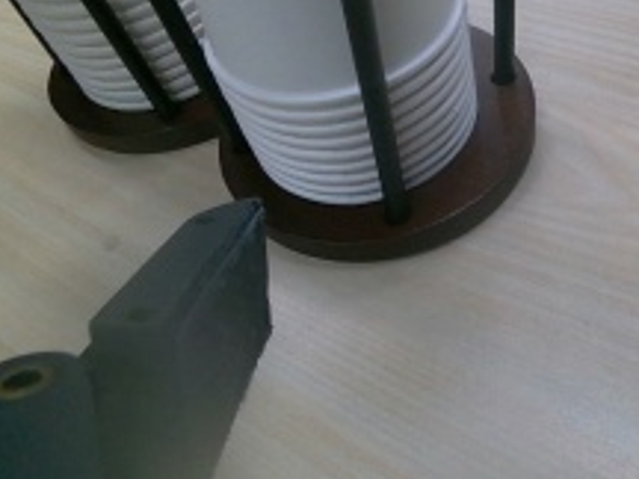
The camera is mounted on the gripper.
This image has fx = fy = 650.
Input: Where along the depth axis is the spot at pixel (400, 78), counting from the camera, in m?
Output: 0.160 m
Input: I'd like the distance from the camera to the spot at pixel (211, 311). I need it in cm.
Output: 8.2 cm
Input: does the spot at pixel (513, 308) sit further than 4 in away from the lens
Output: yep
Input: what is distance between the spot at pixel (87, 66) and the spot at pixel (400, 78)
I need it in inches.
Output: 5.1 in
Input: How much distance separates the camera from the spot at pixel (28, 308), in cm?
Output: 22.2 cm
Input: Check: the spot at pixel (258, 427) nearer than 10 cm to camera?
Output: nope
